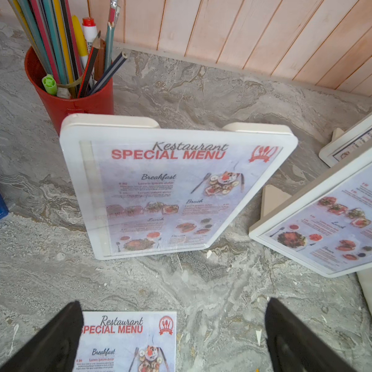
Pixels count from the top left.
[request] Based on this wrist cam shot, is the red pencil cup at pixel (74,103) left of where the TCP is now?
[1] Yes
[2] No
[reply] [1]
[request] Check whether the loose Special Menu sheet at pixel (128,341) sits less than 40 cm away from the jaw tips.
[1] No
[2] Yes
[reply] [2]
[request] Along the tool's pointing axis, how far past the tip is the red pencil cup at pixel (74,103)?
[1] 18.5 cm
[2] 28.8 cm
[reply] [1]
